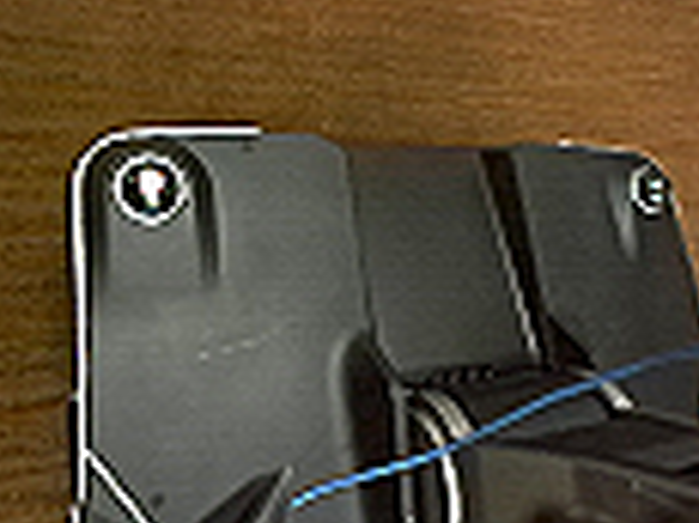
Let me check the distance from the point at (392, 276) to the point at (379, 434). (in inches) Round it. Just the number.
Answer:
6
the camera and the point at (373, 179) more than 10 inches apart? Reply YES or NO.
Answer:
YES
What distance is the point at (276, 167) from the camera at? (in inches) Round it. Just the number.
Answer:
19
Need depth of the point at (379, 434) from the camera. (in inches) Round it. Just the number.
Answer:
17
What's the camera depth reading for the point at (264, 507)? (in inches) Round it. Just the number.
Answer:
4
